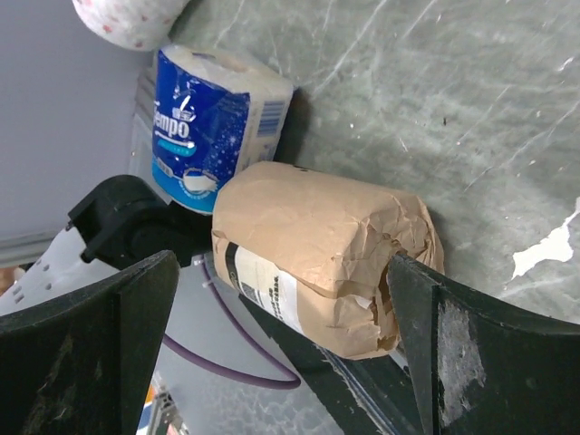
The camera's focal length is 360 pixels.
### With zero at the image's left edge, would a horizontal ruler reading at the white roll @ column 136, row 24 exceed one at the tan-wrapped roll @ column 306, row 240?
No.

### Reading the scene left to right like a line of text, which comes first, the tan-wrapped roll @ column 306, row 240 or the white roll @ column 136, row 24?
The white roll.

